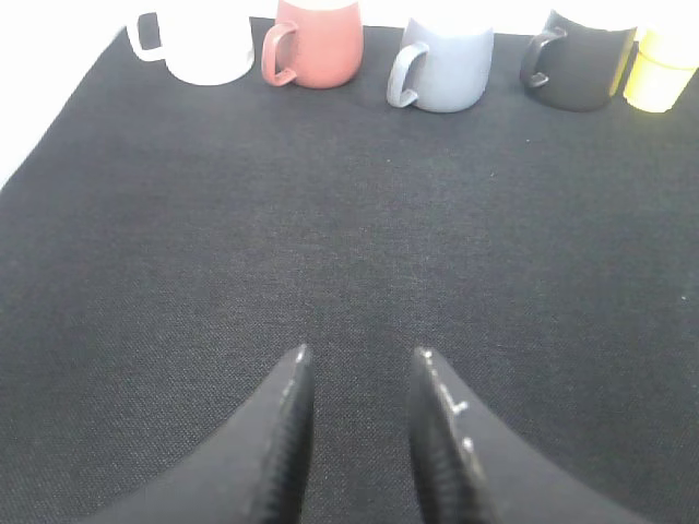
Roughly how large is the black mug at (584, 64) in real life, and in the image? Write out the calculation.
Actual size ≈ 9.3 cm
Endpoints: (527, 53), (621, 72)
Size in pixels = √((621 - 527)² + (72 - 53)²) = 96 px
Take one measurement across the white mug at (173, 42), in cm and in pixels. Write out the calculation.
Actual size ≈ 11.7 cm
Endpoints: (130, 42), (251, 42)
Size in pixels = 251 - 130 = 121 px
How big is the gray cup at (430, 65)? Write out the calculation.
Actual size ≈ 8.9 cm
Endpoints: (395, 61), (488, 73)
Size in pixels = √((488 - 395)² + (73 - 61)²) = 94 px
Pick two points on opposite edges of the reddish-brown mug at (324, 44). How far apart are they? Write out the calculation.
Actual size ≈ 10.4 cm
Endpoints: (263, 44), (363, 44)
Size in pixels = 363 - 263 = 100 px
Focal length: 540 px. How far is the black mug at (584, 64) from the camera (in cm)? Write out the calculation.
Distance = focal length · actual size / size in pixels = 540 · 9.3 / 96 = 52.3 cm
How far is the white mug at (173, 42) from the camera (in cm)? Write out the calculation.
Distance = focal length · actual size / size in pixels = 540 · 11.7 / 121 = 52.2 cm
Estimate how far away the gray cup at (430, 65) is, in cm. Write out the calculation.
Distance = focal length · actual size / size in pixels = 540 · 8.9 / 94 = 51.1 cm
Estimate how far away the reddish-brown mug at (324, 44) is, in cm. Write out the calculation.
Distance = focal length · actual size / size in pixels = 540 · 10.4 / 100 = 56.2 cm
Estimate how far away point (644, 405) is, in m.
0.320
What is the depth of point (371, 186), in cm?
44.8
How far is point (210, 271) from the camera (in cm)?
37.8
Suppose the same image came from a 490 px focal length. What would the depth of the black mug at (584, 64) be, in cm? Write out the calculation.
Distance = focal length · actual size / size in pixels = 490 · 9.3 / 96 = 47.5 cm
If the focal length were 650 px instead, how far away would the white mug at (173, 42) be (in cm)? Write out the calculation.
Distance = focal length · actual size / size in pixels = 650 · 11.7 / 121 = 62.9 cm
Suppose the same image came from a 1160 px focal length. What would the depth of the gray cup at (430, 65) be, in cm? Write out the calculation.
Distance = focal length · actual size / size in pixels = 1160 · 8.9 / 94 = 109.8 cm
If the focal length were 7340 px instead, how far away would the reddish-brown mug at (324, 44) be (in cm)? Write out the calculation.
Distance = focal length · actual size / size in pixels = 7340 · 10.4 / 100 = 763.4 cm
